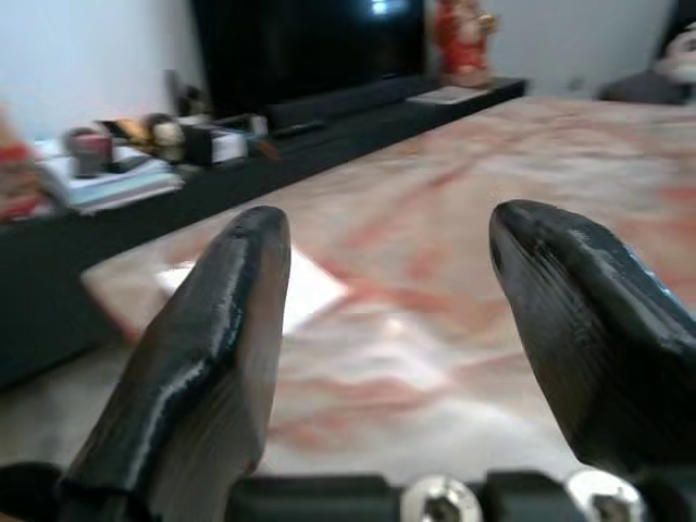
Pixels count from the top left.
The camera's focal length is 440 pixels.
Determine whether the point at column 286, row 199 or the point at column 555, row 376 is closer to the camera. The point at column 555, row 376.
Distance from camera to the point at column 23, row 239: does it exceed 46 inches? No.
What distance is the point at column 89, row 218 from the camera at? Approximately 38.0 inches.
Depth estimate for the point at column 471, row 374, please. Approximately 9.9 inches.
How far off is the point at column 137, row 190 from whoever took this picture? Approximately 38.4 inches.
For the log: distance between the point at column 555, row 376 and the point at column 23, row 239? Approximately 42.5 inches.
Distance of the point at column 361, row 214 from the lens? Approximately 17.9 inches.
